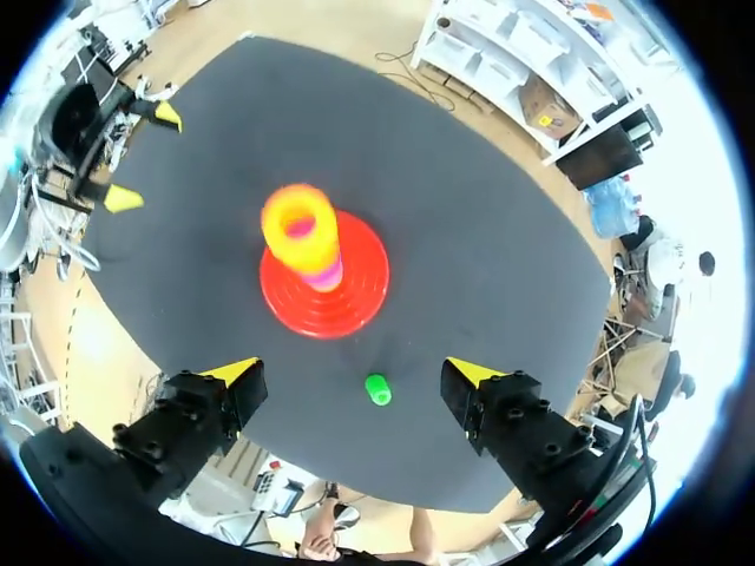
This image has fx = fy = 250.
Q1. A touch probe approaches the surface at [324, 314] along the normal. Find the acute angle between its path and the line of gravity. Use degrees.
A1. 2

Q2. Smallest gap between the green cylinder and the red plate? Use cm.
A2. 6.9

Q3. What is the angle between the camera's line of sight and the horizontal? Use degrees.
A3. 80

